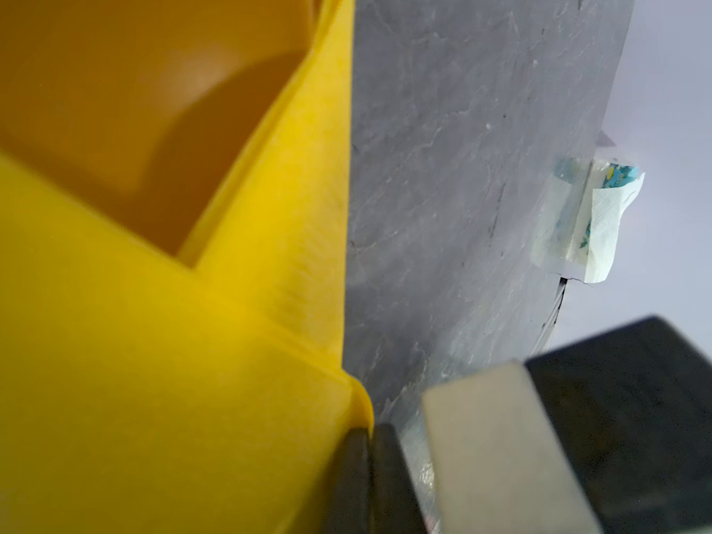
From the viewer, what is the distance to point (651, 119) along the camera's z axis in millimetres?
441

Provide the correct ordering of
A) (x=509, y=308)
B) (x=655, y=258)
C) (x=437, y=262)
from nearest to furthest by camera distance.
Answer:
(x=437, y=262), (x=509, y=308), (x=655, y=258)

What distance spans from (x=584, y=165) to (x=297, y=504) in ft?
1.49

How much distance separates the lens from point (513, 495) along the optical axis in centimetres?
5.2

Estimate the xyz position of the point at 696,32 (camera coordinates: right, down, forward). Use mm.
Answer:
(391, -251, 386)

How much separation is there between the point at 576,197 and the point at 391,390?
0.39m

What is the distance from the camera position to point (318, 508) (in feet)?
0.29

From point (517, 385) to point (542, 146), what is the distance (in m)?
0.21

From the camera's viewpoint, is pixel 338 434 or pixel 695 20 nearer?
pixel 338 434

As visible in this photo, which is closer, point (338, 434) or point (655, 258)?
point (338, 434)

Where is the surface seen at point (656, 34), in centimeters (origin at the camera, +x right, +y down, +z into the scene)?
(36.1, -26.1, 40.6)

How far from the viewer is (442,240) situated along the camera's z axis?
0.15 meters

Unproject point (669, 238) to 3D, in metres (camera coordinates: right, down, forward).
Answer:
(0.437, -0.037, 0.488)

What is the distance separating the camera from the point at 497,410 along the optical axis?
0.06 m

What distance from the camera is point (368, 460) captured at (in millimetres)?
82

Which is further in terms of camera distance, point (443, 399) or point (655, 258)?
point (655, 258)

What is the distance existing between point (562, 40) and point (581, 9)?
3.5cm

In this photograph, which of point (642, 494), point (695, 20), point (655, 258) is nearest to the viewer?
point (642, 494)

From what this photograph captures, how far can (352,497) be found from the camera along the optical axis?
0.07 m

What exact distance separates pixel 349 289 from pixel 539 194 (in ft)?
0.72

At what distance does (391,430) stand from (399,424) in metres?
0.09

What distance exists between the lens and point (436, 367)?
0.625ft

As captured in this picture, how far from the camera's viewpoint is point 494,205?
7.47 inches
